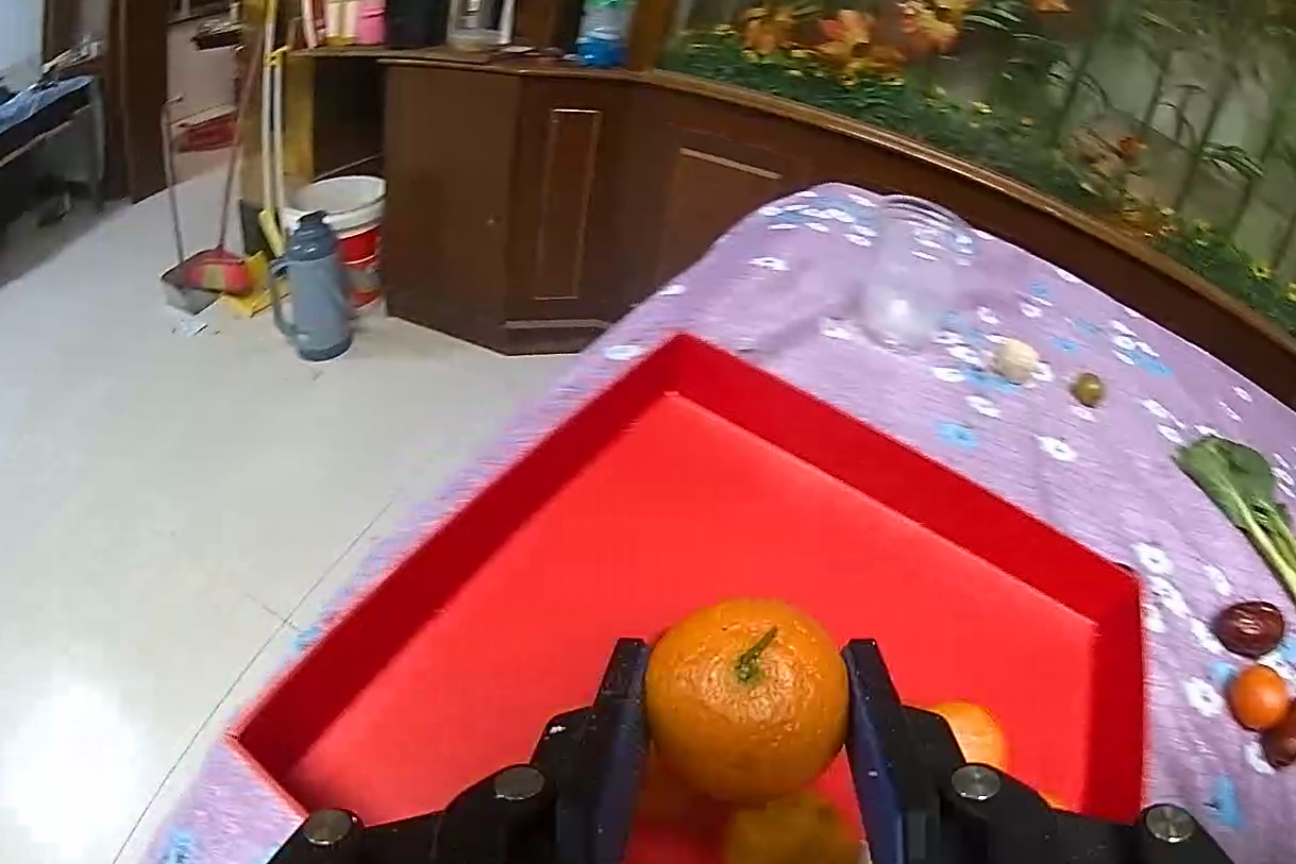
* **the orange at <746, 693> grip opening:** 3.3 cm
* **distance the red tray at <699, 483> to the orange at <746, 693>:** 16.7 cm
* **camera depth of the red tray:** 25.9 cm
